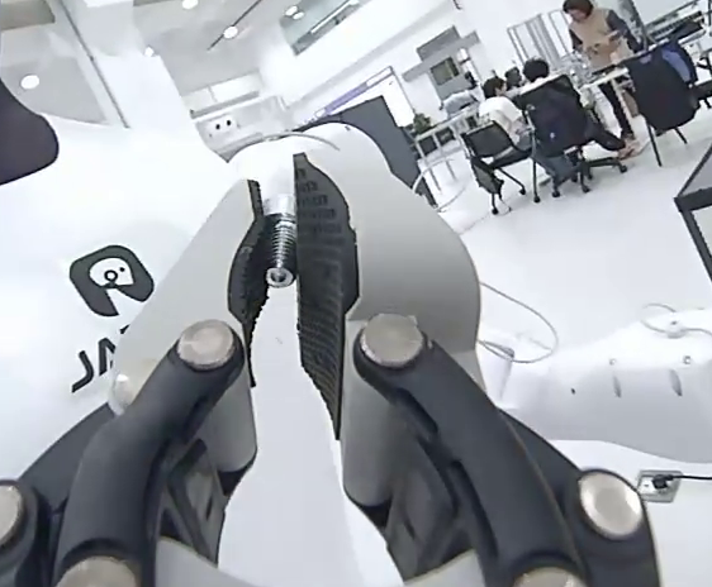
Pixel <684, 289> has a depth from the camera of 7.8 ft.
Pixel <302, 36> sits 19.5 ft from the camera.
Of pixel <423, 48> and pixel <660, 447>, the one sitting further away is pixel <423, 48>.
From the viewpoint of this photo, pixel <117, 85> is 13.1 ft away.
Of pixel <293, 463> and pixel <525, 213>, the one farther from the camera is pixel <525, 213>.
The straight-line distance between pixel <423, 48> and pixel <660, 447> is 19.3 ft.
